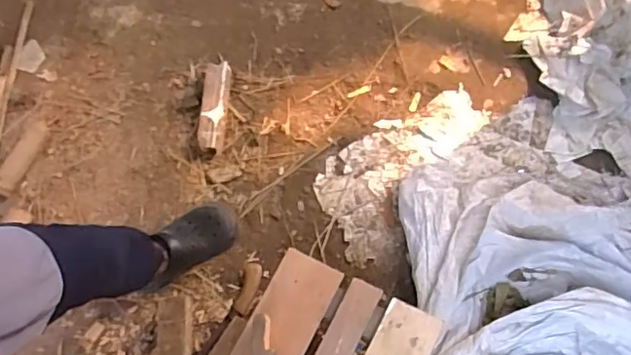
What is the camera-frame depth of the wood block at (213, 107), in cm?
142.8
